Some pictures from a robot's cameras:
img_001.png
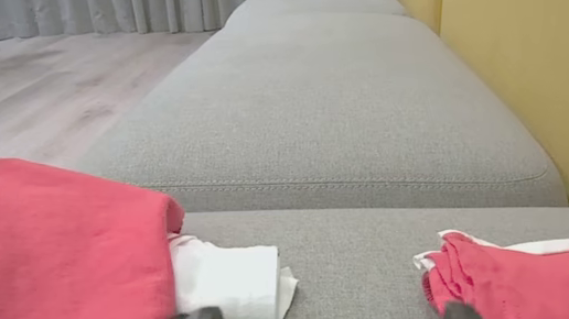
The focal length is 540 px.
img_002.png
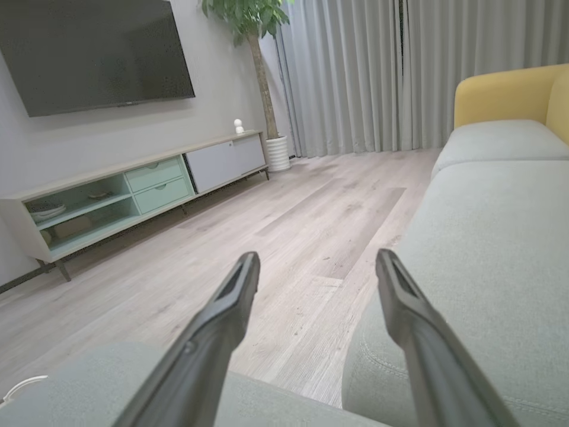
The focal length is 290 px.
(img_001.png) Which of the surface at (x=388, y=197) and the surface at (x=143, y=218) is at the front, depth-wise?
the surface at (x=143, y=218)
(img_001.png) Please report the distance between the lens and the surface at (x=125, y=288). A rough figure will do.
242 mm
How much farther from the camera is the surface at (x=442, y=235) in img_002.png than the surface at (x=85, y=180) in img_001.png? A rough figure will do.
307 mm
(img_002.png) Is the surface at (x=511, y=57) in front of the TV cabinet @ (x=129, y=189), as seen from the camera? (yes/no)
no
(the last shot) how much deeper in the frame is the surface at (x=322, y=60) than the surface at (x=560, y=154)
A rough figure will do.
2300 mm
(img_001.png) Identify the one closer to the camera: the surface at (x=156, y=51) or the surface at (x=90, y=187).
the surface at (x=90, y=187)
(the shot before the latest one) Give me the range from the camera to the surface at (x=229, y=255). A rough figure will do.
282 mm
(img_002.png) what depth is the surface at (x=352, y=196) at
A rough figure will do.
2055 mm
